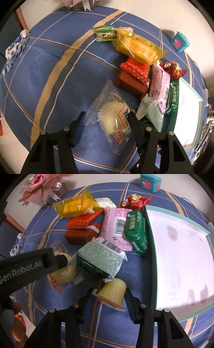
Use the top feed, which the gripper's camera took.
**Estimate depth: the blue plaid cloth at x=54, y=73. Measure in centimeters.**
15.5 centimeters.

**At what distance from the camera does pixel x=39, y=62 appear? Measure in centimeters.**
The depth is 15.6 centimeters.

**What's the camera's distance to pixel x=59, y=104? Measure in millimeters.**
That's 143 millimeters.

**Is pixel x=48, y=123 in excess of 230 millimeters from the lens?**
no

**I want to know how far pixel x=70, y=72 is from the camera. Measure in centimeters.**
It's roughly 16.0 centimeters from the lens.

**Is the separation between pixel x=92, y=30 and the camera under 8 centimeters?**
no

